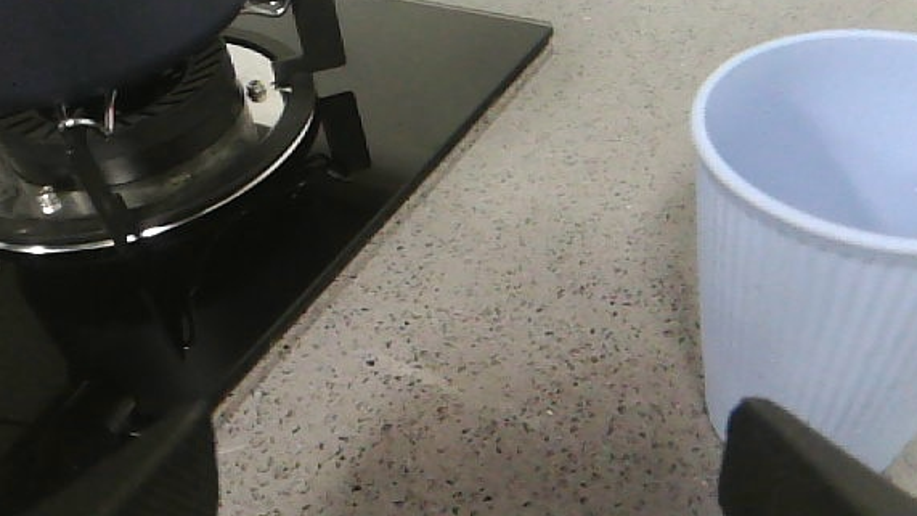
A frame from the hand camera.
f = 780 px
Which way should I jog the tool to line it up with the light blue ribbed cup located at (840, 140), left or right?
Right.

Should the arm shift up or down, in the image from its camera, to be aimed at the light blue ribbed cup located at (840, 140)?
Up.

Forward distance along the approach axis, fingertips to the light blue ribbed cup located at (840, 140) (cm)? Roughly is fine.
11 cm.

